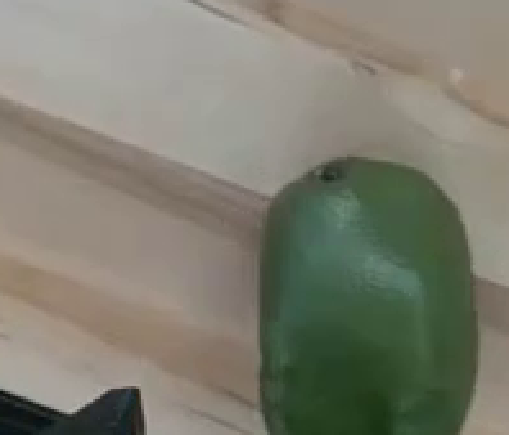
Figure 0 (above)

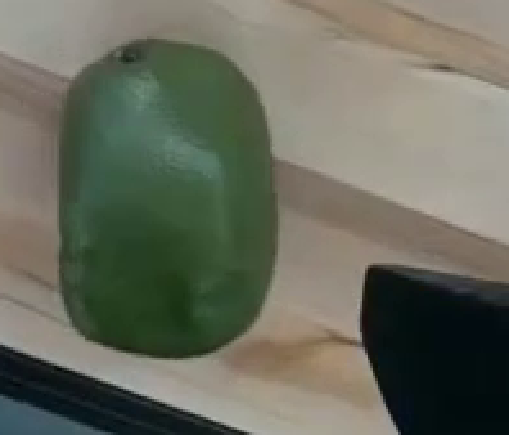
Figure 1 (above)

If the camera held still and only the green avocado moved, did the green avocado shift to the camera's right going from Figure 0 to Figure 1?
no

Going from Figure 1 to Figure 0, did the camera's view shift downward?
no

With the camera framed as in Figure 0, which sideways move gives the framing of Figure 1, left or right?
right

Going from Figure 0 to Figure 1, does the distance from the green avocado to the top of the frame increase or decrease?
decrease

